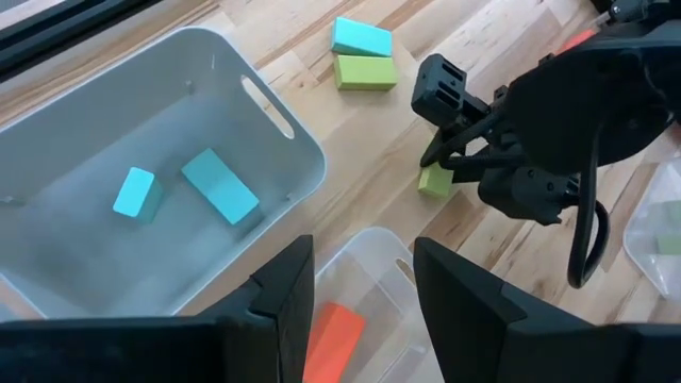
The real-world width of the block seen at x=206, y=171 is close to 0.03 m.
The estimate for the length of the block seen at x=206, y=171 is 0.06 m.
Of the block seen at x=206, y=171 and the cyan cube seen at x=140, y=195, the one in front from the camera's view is the cyan cube.
